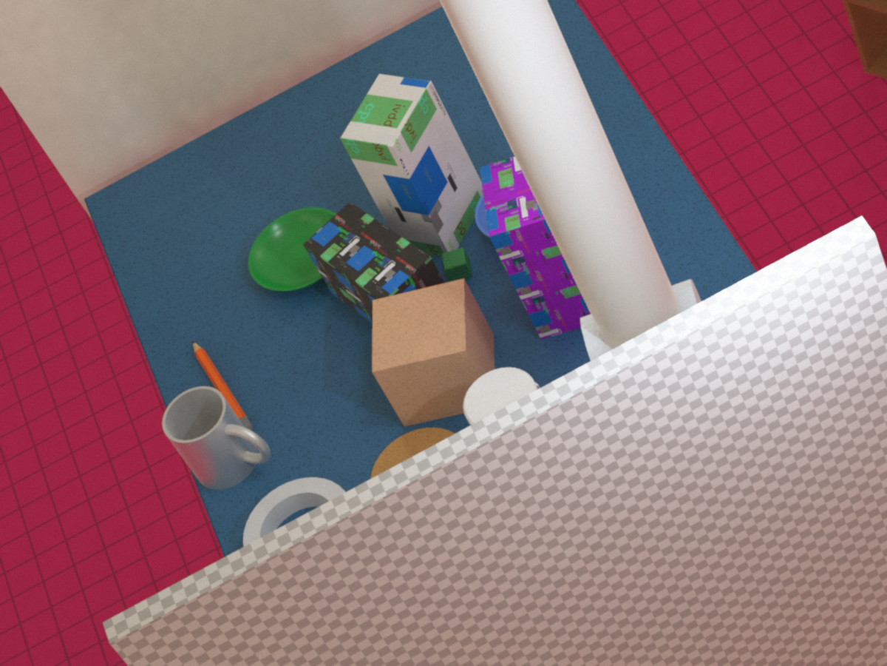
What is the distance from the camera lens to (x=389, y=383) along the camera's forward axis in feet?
7.799

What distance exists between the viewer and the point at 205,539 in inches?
139.85

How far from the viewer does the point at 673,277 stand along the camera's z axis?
7.973 feet

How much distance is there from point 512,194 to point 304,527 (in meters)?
0.677

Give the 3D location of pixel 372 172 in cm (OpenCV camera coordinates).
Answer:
(-6.9, -15.7, 247.4)

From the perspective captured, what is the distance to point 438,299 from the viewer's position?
2.391m

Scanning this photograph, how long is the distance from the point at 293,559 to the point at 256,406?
0.775 metres

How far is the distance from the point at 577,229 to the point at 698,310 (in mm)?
255

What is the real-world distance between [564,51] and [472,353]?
1.816 ft

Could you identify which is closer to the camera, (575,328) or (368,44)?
(575,328)

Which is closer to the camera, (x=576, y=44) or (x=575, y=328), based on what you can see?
(x=575, y=328)

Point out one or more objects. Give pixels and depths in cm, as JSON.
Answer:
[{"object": "pencil", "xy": [220, 384], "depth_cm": 253.2}]

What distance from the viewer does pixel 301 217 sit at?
2632 mm

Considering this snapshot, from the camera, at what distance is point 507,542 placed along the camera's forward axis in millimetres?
1813

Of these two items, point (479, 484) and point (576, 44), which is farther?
point (576, 44)

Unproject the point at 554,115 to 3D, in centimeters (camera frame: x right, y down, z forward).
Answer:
(8.2, -16.1, 187.8)

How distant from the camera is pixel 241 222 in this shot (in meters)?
2.681

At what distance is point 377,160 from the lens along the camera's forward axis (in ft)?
8.043
